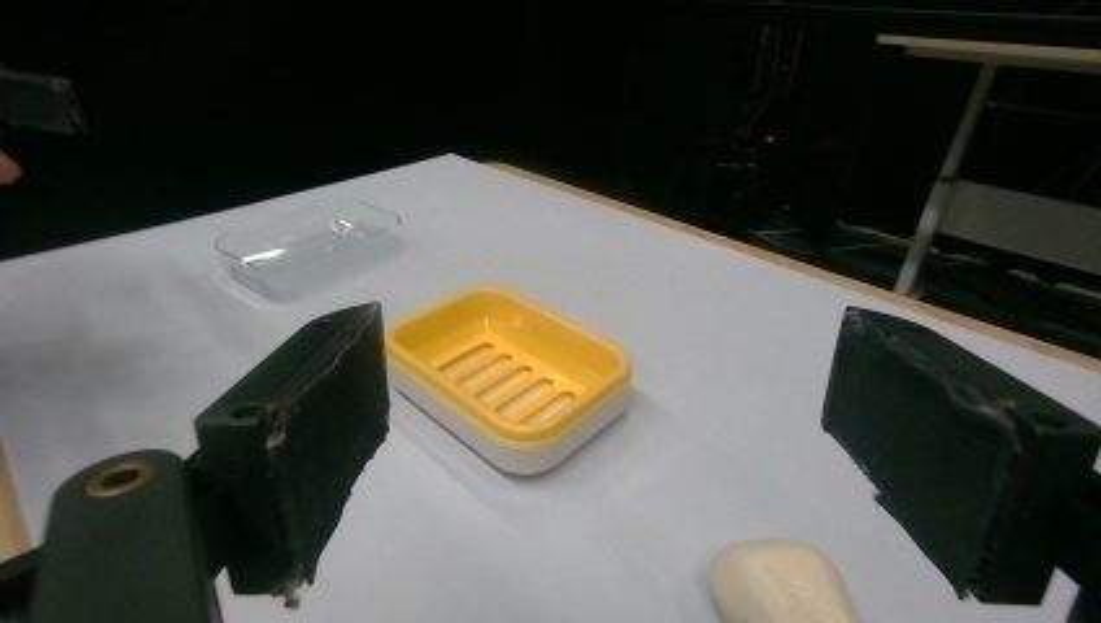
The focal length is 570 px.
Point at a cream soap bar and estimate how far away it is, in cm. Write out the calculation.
Location: (780, 585)
Opposite edges: (710, 581), (842, 581)
Apparent span = 842 − 710 = 132 px
Actual span ≈ 4.8 cm
Distance from the camera = focal length × actual span ÷ apparent span = 570 × 4.8 ÷ 132 = 20.7 cm
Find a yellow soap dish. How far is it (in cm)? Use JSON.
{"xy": [510, 372], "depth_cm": 34.2}
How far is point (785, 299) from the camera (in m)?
0.445
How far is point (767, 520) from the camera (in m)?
0.267
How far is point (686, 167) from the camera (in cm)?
184.1
